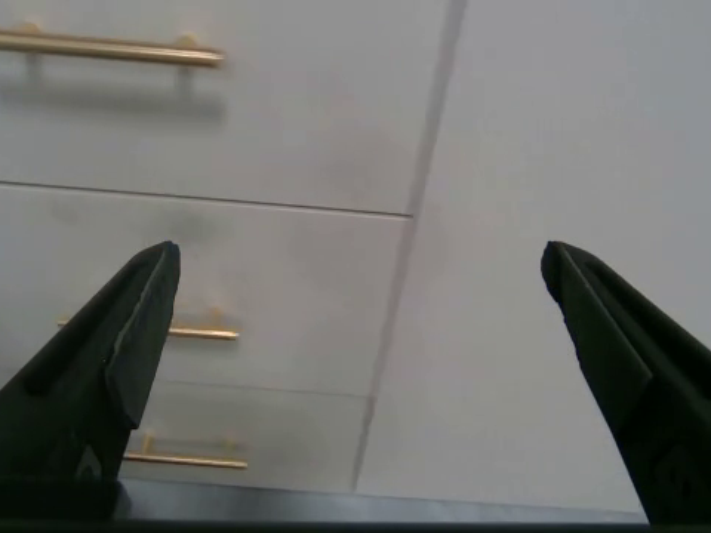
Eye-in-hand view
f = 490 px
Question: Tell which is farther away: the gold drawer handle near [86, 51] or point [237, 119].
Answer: For the gold drawer handle near [86, 51] versus point [237, 119], the deeper object is point [237, 119].

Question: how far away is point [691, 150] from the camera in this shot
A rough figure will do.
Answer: From where the picture was taken, point [691, 150] is about 32 cm away.

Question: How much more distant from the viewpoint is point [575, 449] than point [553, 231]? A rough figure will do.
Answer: The difference in camera distance, point [575, 449] minus point [553, 231], is 24 cm.

